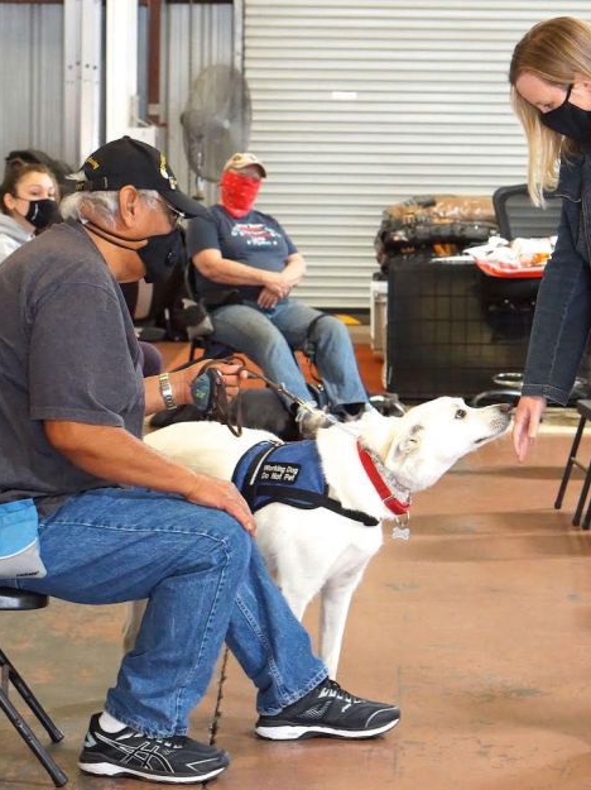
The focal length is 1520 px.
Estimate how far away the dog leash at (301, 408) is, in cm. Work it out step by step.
Opposite edges: (204, 361), (328, 428)
True size: about 31.8 cm
Size in pixels = sqrt((328 - 204)^2 + (428 - 361)^2) = 141 px
Depth = focal length * true size / size in pixels = 1520 * 31.8 / 141 = 342.8 cm
